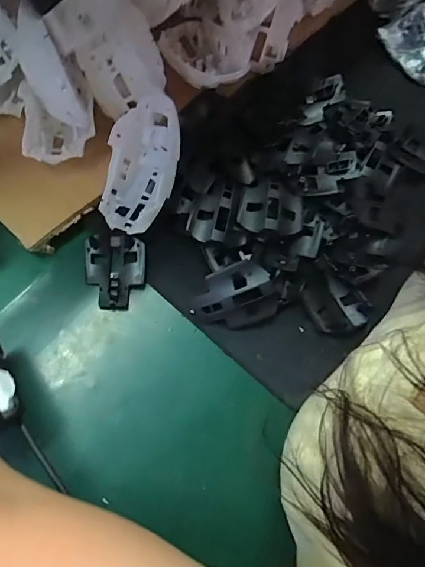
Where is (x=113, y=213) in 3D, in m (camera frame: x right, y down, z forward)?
(-0.090, -0.064, 0.357)

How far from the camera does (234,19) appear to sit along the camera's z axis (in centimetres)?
41.2

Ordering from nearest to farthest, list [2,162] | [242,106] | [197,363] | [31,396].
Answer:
[31,396], [197,363], [2,162], [242,106]

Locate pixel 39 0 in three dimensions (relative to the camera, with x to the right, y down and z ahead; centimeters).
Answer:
(-7.1, -11.7, 16.1)

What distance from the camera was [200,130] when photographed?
38.4 centimetres

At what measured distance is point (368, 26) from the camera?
491 mm

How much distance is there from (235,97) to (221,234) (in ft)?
0.559

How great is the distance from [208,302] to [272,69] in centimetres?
27.0

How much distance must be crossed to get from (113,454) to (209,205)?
0.712 ft

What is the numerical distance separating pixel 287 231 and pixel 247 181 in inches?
2.54

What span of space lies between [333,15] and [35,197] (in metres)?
0.394

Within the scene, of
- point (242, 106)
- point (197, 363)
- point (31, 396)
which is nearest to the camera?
point (31, 396)

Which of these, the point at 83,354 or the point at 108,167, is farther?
the point at 108,167

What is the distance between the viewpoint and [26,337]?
0.316 metres

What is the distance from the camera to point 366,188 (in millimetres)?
388

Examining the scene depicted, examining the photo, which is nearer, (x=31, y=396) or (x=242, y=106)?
(x=31, y=396)

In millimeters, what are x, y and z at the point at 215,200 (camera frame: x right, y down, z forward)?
(1, -70, 349)

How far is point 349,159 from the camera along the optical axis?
380mm

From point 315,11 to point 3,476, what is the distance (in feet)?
1.745

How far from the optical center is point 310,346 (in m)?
0.347

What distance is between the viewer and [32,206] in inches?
13.93

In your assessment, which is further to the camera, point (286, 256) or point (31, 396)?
point (286, 256)

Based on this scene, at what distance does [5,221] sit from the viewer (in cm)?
34.4
